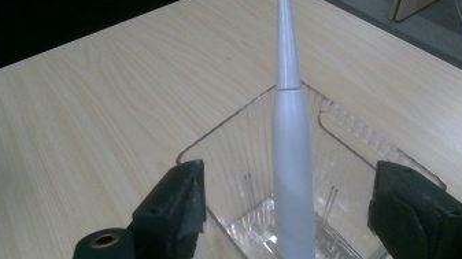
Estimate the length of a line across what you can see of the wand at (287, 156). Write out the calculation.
True size ≈ 2.1 cm
Edges: (273, 157), (310, 155)
Size in the image = √((310 - 273)² + (157 - 155)²) = 37 px
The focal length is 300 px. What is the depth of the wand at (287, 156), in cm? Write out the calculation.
Depth = focal length · true size / size in the image = 300 · 2.1 / 37 = 17.0 cm
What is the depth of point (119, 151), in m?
0.307
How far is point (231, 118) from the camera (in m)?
0.176
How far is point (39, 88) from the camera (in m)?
0.370
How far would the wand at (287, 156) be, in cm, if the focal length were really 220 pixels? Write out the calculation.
Depth = focal length · true size / size in the image = 220 · 2.1 / 37 = 12.5 cm
